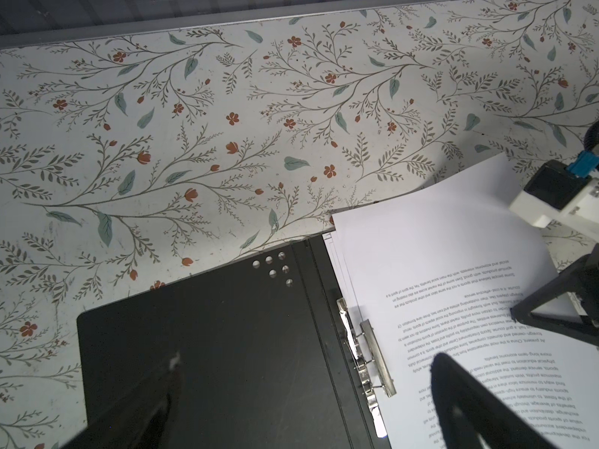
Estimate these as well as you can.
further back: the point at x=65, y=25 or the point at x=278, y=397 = the point at x=65, y=25
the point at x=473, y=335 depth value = 0.28 m
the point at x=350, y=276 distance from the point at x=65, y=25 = 0.52 m
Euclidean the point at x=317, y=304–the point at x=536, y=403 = 0.26 m
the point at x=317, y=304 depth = 0.28 m
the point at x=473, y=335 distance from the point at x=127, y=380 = 0.37 m
